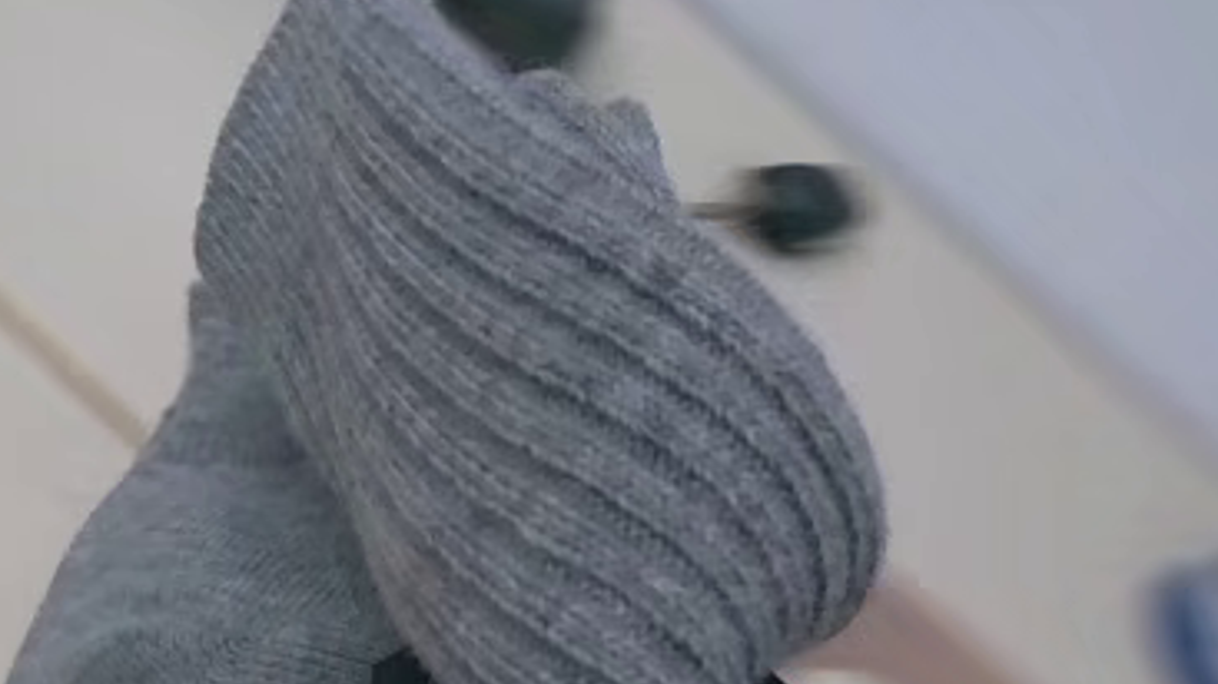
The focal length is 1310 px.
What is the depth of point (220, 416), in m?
0.13
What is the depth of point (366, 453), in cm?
8.1
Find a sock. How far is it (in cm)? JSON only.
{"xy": [599, 469], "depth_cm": 7.1}
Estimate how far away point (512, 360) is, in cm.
7.4
